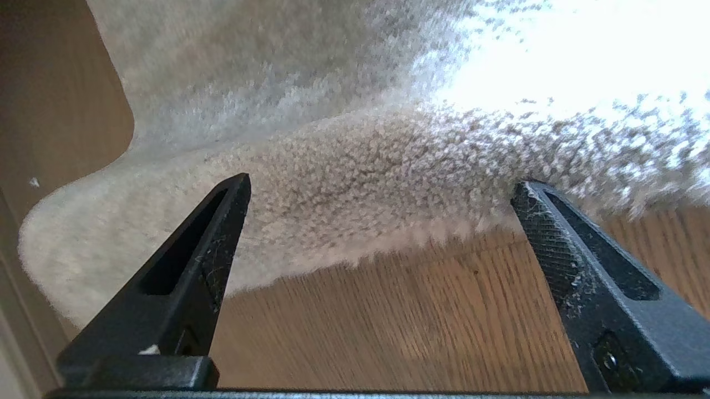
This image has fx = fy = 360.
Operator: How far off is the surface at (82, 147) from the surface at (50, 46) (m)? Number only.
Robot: 0.134
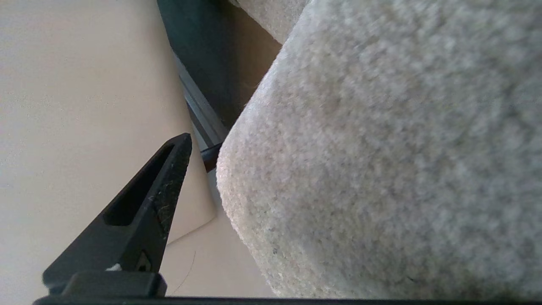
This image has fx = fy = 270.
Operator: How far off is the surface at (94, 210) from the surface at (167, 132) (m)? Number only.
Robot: 0.163
